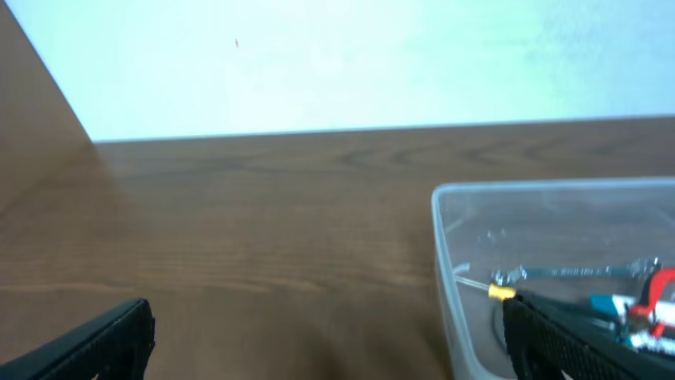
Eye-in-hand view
Question: How far does the camera sit from the spot at pixel (496, 347) in cm? Tell me briefly.
Answer: I'd say 30.4 cm.

Question: How far does the camera sit from the spot at pixel (54, 43) in cm? Tell me briefly.
Answer: I'd say 57.0 cm.

Question: How far does the camera sit from the spot at pixel (303, 145) in cm? Tell me briefly.
Answer: I'd say 60.9 cm.

Question: How far does the camera sit from the spot at pixel (54, 359) in cm? Tell me briefly.
Answer: I'd say 6.1 cm.

Question: How far does the camera sit from the spot at pixel (140, 343) in cm? Tell me briefly.
Answer: I'd say 8.6 cm.

Question: How far does the camera sit from the spot at pixel (99, 259) in cm? Tell me briefly.
Answer: I'd say 43.2 cm.

Question: More than 15 cm between the camera and the spot at pixel (537, 264)? Answer yes or no.
Answer: yes

Question: Let me check the distance from the spot at pixel (303, 145) to the spot at pixel (54, 43). Answer in cm. Tell me briefly.
Answer: roughly 44.9 cm

